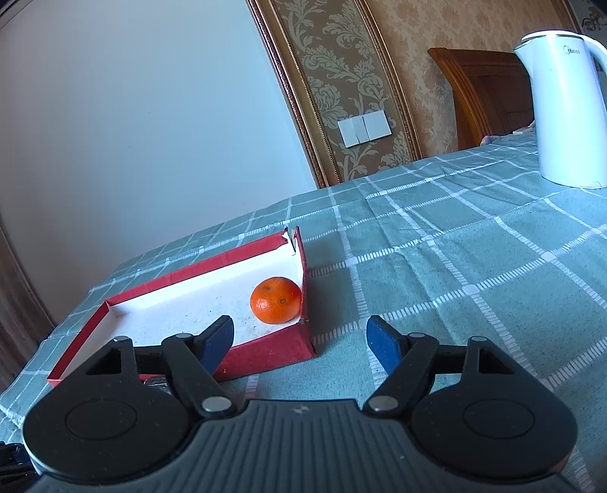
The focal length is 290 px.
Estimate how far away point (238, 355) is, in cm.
18.6
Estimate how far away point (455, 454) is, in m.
0.037
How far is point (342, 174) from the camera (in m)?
0.865
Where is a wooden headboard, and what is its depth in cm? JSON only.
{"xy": [489, 82], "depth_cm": 83.0}
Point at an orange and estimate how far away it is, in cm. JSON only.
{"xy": [277, 298], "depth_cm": 23.2}
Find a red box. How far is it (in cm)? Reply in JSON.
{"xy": [173, 303], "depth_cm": 34.8}
